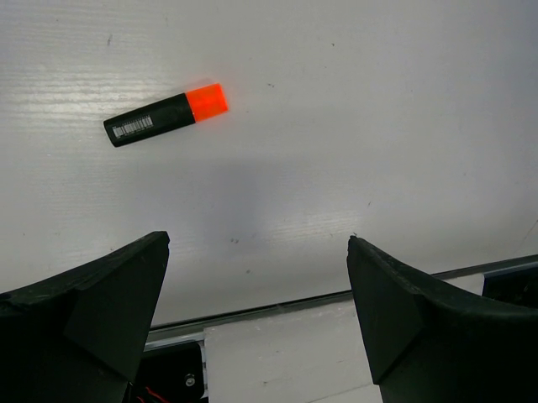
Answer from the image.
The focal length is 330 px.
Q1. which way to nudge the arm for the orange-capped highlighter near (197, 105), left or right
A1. Left

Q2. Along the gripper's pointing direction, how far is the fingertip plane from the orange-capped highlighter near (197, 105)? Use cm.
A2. 16.7 cm

